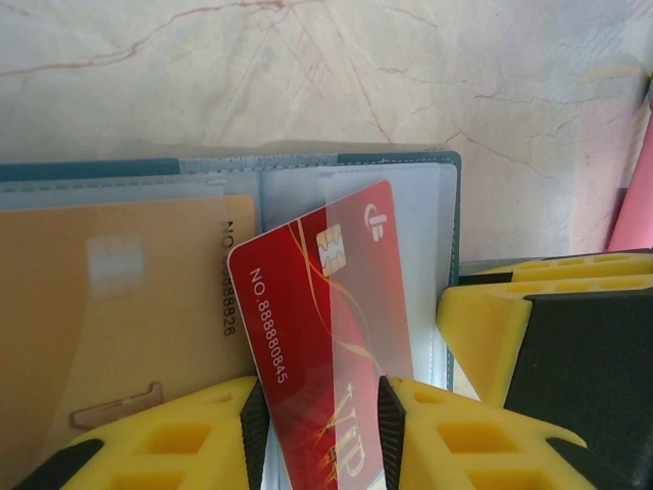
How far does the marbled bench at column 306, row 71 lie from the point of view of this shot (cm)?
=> about 9.8 centimeters
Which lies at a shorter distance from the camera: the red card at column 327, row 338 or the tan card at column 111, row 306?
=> the tan card
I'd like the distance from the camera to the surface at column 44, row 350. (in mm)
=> about 68 millimeters
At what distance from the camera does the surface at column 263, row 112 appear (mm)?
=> about 92 millimeters
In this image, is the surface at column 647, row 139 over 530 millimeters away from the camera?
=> no
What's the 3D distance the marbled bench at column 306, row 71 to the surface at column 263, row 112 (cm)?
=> about 1.7 centimeters
